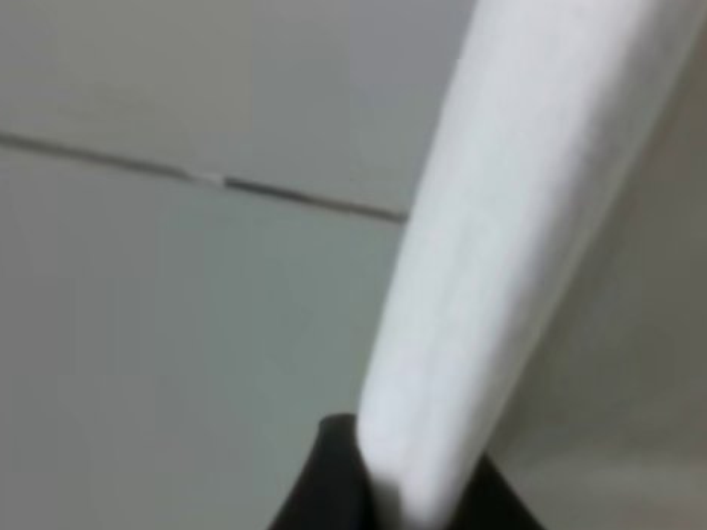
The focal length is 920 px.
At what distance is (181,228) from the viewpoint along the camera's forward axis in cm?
35.9

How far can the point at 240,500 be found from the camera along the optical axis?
11.42 inches

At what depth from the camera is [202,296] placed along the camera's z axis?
340 millimetres

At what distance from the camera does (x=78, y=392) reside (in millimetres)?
295

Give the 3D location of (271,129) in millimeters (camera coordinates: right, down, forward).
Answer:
(-34, -57, 385)

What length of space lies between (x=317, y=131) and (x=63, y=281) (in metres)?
0.127

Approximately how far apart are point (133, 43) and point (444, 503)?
0.280m

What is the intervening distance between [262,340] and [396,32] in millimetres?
131

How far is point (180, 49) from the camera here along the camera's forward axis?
34.6cm

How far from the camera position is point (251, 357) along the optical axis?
0.330 meters

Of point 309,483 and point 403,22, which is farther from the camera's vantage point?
point 403,22

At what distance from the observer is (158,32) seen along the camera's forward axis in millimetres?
339

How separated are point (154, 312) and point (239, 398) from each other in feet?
0.145

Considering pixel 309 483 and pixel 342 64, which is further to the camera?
pixel 342 64

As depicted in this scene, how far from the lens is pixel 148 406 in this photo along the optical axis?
301mm

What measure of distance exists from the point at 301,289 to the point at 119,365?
83 mm

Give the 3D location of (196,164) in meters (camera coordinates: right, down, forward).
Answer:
(-0.066, -0.042, 0.387)

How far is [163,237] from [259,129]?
0.213 ft

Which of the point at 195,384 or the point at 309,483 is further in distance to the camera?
the point at 195,384

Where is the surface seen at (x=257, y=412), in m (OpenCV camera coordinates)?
(-0.033, 0.050, 0.315)

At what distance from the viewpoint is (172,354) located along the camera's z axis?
1.043 feet
